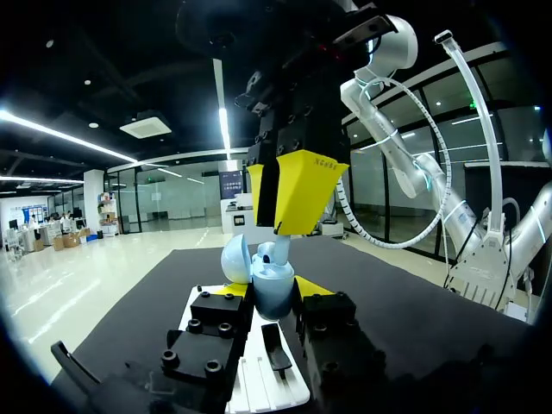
Estimate the camera's range to pixel (132, 216). -> 417.7cm.
distance from camera to pixel (323, 181)? -> 7.5cm.
How much distance lies between pixel (306, 325) and pixel (132, 216), point to point? -> 604.4cm.
